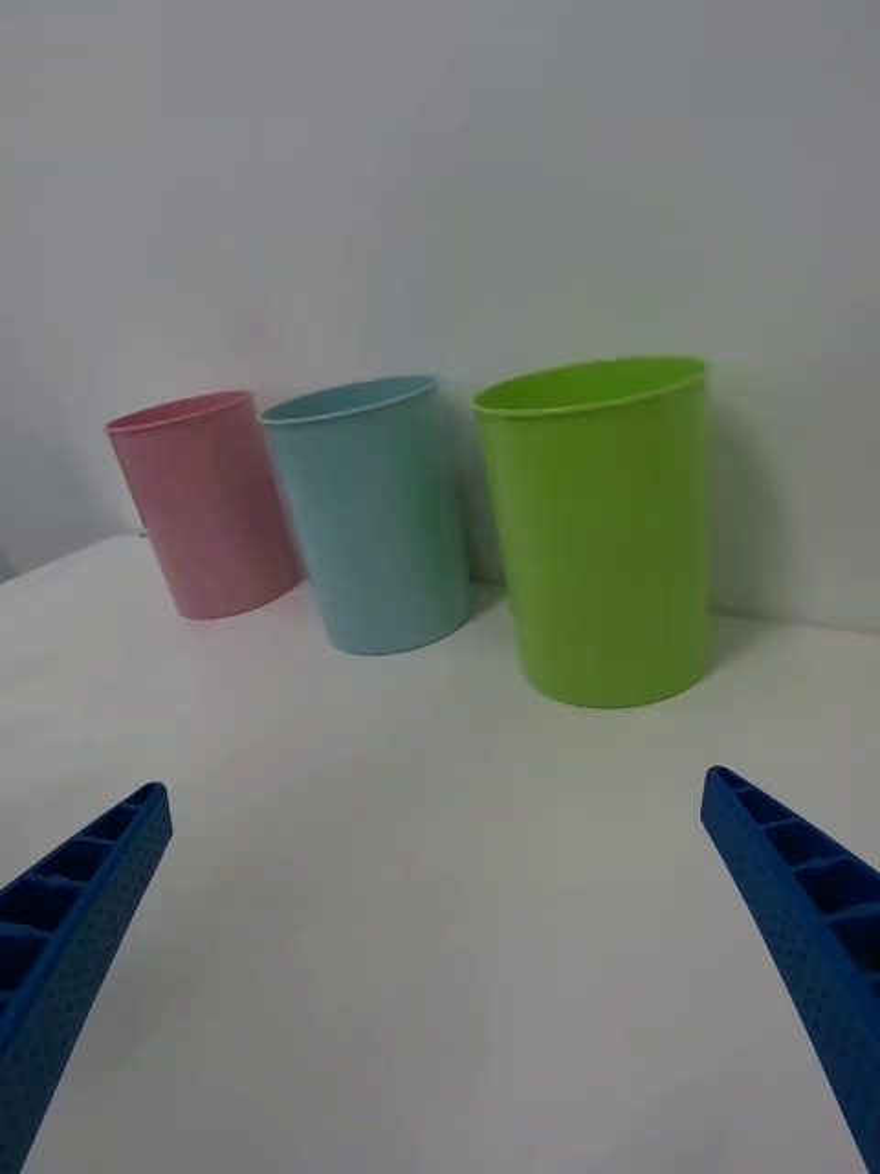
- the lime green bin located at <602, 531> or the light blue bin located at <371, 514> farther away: The light blue bin
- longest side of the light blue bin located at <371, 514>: 27 cm
